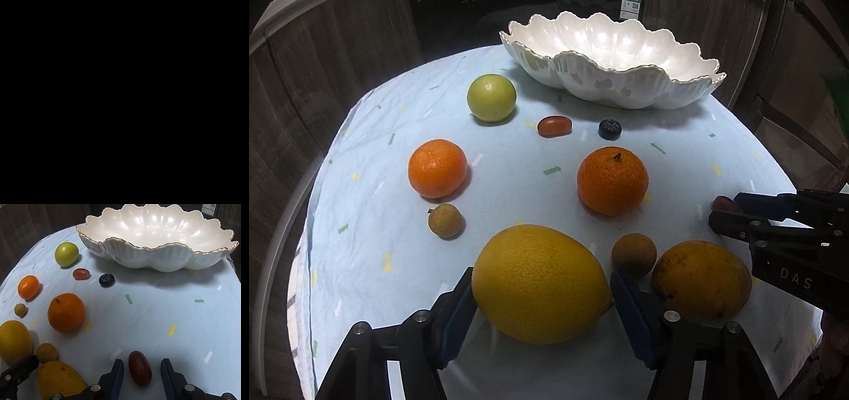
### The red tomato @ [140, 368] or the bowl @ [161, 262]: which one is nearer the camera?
the red tomato

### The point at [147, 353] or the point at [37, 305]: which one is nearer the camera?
the point at [147, 353]

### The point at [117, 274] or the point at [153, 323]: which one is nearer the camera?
the point at [153, 323]

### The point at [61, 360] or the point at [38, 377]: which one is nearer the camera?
the point at [38, 377]

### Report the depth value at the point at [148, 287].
approx. 7 in

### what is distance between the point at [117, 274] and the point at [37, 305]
approx. 6 in

